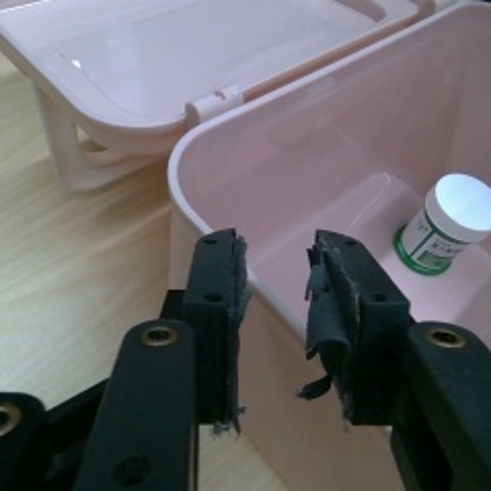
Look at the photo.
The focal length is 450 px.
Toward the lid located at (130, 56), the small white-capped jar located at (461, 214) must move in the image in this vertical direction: up.
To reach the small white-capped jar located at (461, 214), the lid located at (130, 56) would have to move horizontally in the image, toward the right.
